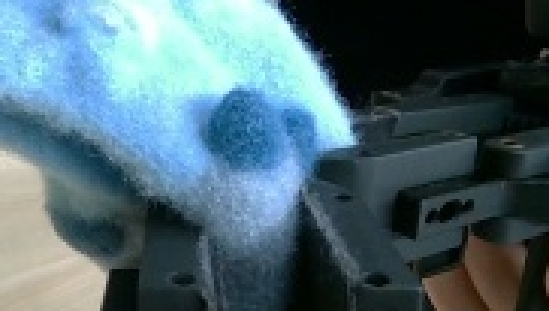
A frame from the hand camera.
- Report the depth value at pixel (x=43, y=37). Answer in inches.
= 3.1
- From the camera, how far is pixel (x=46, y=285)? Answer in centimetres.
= 25.8
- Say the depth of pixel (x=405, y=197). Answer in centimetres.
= 12.4
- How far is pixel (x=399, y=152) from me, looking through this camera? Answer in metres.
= 0.125
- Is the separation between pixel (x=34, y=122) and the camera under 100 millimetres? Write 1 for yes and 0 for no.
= 1
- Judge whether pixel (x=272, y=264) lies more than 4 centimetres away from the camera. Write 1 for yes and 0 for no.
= 1
